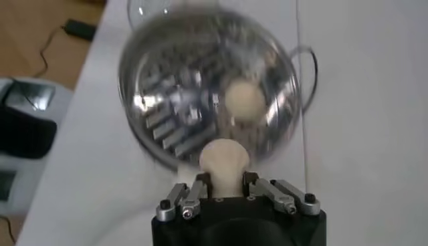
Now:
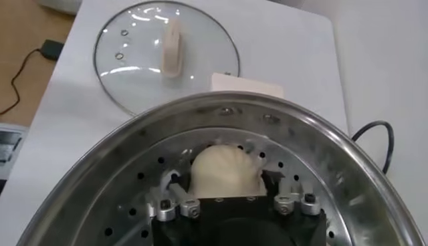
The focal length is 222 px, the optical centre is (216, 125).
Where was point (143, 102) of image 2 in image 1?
hidden
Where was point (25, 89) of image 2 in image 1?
[52, 58]
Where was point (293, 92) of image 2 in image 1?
hidden
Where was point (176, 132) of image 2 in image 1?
[183, 32]
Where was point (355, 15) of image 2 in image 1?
out of view
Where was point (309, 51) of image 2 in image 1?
[277, 19]
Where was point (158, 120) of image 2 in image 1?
[175, 22]
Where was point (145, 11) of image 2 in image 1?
out of view
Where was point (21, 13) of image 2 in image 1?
out of view
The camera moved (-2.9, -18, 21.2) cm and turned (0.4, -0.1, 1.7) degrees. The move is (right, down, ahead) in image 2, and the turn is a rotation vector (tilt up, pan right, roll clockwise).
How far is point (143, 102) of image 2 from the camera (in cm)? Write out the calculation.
In image 1: hidden, so can't triangulate
Estimated depth ≈ 40.4 cm
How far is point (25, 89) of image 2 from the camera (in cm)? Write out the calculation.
In image 1: (52, 58)
Lens distortion: small
With the camera's turn undone = (52, 58) rotated by (-0.4, 0.1, -1.7) degrees = (51, 65)
Shift in x = 51 − 25 = 26 px
Pixels from centre = 51 − 216 = -165 px
Depth = (focal length × move right − pixels from centre × move ahead) / shift = (222 × (-2.9) − (-165) × 21.2) / 26 = (-643.8 − (-3498)) / 26 = 2854.2 / 26 = 109.8 cm
